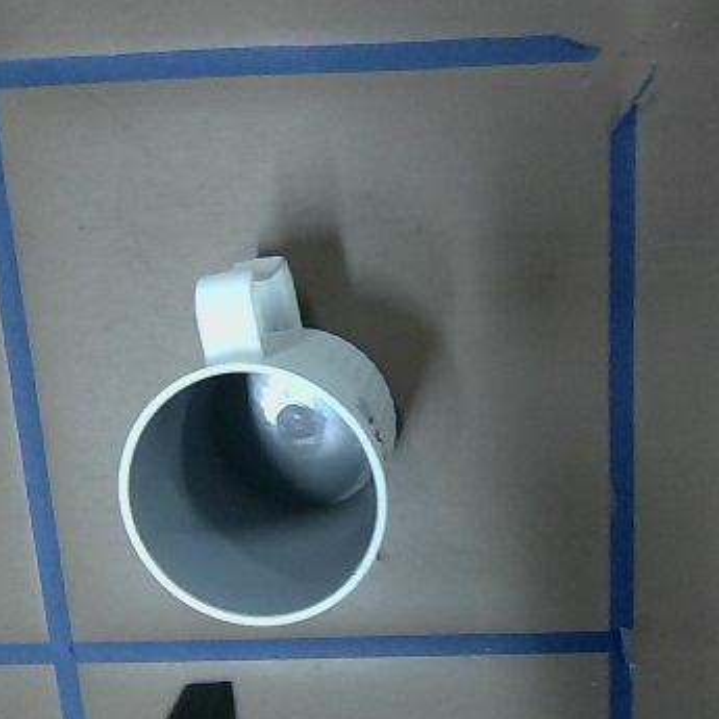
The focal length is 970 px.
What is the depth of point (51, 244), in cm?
38.0
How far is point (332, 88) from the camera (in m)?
0.361
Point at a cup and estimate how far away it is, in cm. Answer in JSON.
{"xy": [251, 465], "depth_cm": 39.6}
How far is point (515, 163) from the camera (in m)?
0.366
